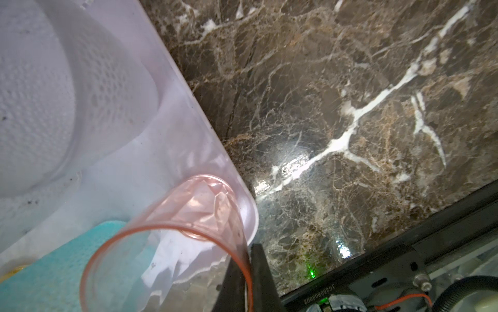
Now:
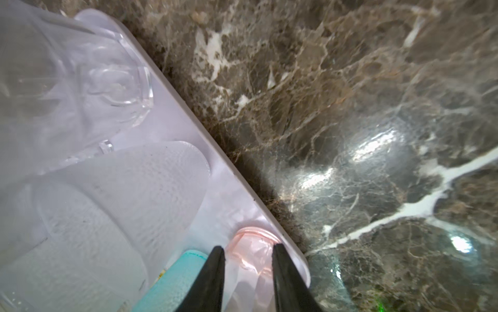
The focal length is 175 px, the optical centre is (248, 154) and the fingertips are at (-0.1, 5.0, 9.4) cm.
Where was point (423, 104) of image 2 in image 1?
[344, 57]
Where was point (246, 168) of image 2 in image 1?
[203, 101]
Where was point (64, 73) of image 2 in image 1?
out of view
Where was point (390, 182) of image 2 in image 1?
[323, 120]
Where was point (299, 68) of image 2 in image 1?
[264, 6]
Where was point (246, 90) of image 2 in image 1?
[215, 15]
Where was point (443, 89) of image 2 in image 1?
[354, 47]
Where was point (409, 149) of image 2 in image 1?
[335, 92]
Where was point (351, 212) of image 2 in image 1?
[295, 150]
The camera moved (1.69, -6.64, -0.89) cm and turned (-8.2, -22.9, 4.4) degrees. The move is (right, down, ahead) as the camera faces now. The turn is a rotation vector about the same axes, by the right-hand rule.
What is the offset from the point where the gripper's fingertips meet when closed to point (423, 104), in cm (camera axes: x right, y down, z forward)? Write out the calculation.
Match in image 1: (344, 57)
Lens distortion: small
With the camera's turn undone = (344, 57) rotated by (8.2, 22.9, -4.4) degrees = (479, -49)
Shift in y = -49 - 104 = -153 px
Pixels from centre = -49 - 154 = -203 px
Depth = (focal length * move down - pixels from centre * move ahead) / shift = (175 * (-6.64) - (-203) * (-0.89)) / (-153) = (-1162 - 180.67) / (-153) = -1342.67 / (-153) = 8.8 cm
Right of the camera ~ 8.8 cm
Down from the camera ~ -2.3 cm
From the fingertips = (right, down, depth) - fingertips = (8.8, -2.3, 8.8) - (-0.1, 5.0, 9.4) = (8.9, -7.3, -0.6) cm
Between the fingers? no
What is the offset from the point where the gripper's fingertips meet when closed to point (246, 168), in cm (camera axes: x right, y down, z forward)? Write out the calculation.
Match in image 1: (203, 101)
Lens distortion: small
With the camera's turn undone = (203, 101) rotated by (8.2, 22.9, -4.4) degrees = (269, 75)
Shift in y = 75 - 168 = -93 px
Pixels from centre = 75 - 154 = -79 px
Depth = (focal length * move down - pixels from centre * move ahead) / shift = (175 * (-6.64) - (-79) * (-0.89)) / (-93) = (-1162 - 70.31) / (-93) = -1232.31 / (-93) = 13.3 cm
Right of the camera = (x - centre x) * depth / focal length = (246 - 248) * 13.3 / 175 = -0.2 cm
Down from the camera = (y - centre y) * depth / focal length = (168 - 154) * 13.3 / 175 = 1.1 cm
From the fingertips = (right, down, depth) - fingertips = (-0.2, 1.1, 13.3) - (-0.1, 5.0, 9.4) = (-0.1, -3.9, 3.9) cm
Between the fingers? no
